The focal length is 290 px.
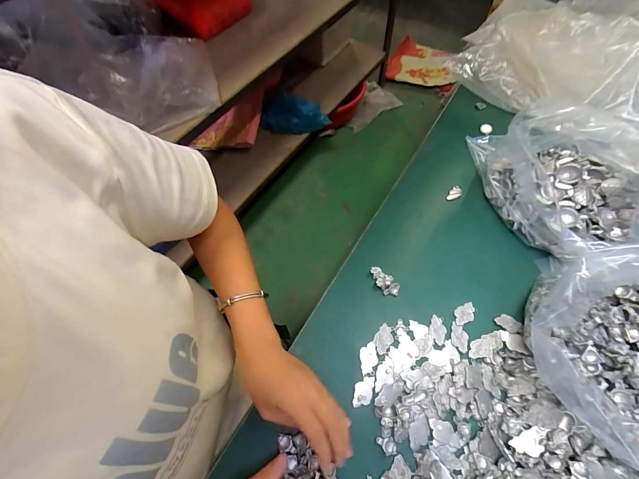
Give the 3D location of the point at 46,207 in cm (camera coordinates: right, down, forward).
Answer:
(-15.8, -1.8, 16.8)

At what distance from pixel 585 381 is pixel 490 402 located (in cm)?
9.6

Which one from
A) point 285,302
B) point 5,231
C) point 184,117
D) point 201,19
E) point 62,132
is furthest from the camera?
point 285,302

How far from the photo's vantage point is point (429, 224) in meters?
0.463

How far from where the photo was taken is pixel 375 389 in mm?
351

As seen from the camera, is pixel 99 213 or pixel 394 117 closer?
pixel 99 213

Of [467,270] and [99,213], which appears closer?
[99,213]

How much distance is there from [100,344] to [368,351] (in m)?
0.286

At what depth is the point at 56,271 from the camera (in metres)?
0.168

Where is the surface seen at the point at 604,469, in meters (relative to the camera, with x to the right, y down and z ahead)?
(0.273, 0.221, 0.280)

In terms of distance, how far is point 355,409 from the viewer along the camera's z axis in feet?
1.128

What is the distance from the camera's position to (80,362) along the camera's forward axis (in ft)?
0.564

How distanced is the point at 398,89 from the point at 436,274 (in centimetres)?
148.3

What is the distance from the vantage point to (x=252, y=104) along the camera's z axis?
1153 mm

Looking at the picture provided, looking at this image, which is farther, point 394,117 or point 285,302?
point 394,117

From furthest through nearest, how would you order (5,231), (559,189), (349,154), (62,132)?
(349,154), (559,189), (62,132), (5,231)

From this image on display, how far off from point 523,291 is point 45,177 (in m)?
0.517

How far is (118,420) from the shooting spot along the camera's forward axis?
0.183 m

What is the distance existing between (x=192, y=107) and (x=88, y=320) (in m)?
0.738

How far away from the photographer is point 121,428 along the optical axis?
18.4 centimetres

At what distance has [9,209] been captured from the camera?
15.6cm

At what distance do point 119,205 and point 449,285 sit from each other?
0.400 metres

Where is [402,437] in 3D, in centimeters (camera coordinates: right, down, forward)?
(9.3, 22.2, 32.7)
